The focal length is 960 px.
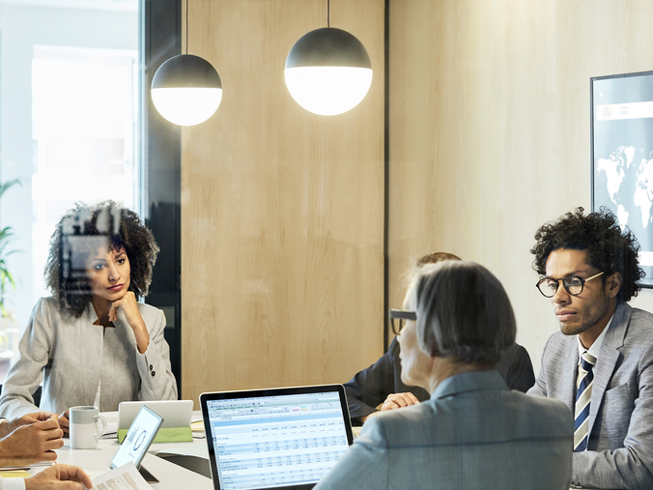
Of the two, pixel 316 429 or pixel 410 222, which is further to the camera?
pixel 410 222

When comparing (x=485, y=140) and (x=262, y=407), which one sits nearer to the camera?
(x=262, y=407)

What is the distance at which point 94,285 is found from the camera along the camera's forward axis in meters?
3.52

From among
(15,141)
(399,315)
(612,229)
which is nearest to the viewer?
(399,315)

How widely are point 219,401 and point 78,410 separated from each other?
0.69 m

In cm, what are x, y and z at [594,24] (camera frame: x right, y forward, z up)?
(96, 341, 79)

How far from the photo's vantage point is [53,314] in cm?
329

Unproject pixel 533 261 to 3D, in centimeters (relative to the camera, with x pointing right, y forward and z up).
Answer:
(74, 343, -6)

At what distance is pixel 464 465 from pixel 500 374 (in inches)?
7.0

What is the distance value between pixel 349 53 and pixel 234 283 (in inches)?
53.2

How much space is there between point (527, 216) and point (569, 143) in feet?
1.01

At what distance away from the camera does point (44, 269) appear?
363cm

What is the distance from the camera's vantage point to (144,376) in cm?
324

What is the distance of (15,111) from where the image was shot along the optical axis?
3.61 metres

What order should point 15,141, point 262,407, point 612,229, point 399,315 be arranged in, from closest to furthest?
point 399,315, point 262,407, point 612,229, point 15,141

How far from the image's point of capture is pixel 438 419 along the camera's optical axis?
161 cm

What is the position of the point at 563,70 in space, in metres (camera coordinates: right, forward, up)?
(0.88, 3.52, 0.65)

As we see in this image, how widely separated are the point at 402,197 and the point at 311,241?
0.42 meters

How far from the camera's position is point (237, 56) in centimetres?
387

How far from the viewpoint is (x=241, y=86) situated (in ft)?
12.7

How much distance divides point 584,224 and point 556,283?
0.86 ft

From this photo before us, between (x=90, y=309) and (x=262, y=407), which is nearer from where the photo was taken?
(x=262, y=407)

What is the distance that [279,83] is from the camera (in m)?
3.88
